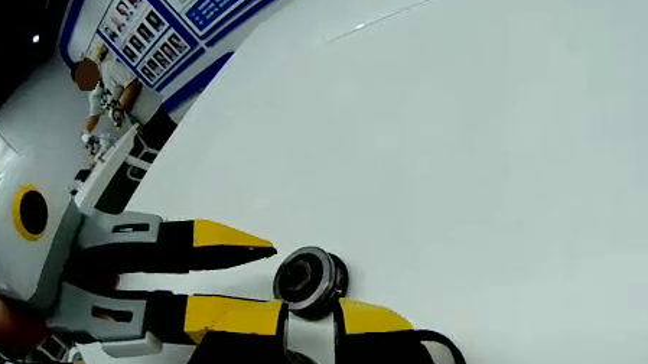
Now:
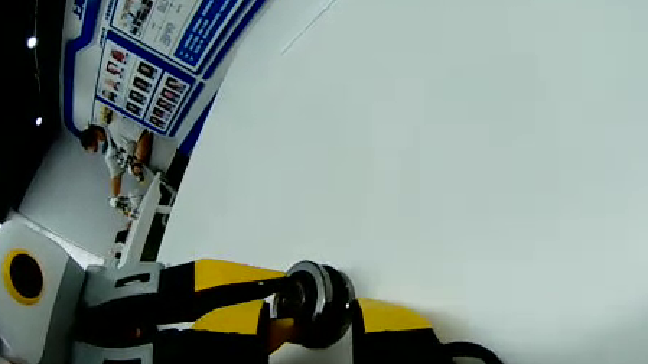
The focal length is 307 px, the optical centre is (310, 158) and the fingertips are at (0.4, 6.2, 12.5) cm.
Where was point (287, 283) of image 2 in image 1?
[293, 262]
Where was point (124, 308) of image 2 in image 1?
[119, 253]
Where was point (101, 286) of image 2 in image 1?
[97, 229]
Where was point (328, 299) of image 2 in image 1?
[330, 282]
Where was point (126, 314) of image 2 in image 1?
[119, 258]
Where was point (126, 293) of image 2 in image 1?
[123, 240]
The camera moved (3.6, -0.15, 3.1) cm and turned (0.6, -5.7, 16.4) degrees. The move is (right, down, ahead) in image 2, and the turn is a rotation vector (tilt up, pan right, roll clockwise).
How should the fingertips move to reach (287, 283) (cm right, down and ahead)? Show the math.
In image 1: (293, 262)
Lens distortion: small
Corrected for the turn = (293, 262) rotated by (-0.6, 5.7, -16.4) degrees = (354, 262)
Parallax in x = 354 − 287 = 67 px
Pixels from centre = 354 − 310 = 44 px
Depth = (focal length × move right − pixels from centre × move ahead) ÷ parallax = (307 × 3.6 − 44 × 3.1) ÷ 67 = (1105.2 − 136.4) ÷ 67 = 968.8 ÷ 67 = 14.5 cm
Right of the camera ≈ -1.1 cm
Down from the camera ≈ 6.3 cm
From the fingertips = (right, down, depth) − fingertips = (-1.1, 6.3, 14.5) − (0.4, 6.2, 12.5) = (-1.5, 0.1, 2.0) cm
Between the fingers? no
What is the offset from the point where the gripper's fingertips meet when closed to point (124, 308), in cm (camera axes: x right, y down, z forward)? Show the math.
In image 1: (119, 253)
Lens distortion: too large to triangulate
Depth by eye ≈ 13.2 cm
Right of the camera ≈ -10.2 cm
Down from the camera ≈ 8.3 cm
From the fingertips = (right, down, depth) − fingertips = (-10.2, 8.3, 13.2) − (0.4, 6.2, 12.5) = (-10.6, 2.1, 0.7) cm
Between the fingers? no
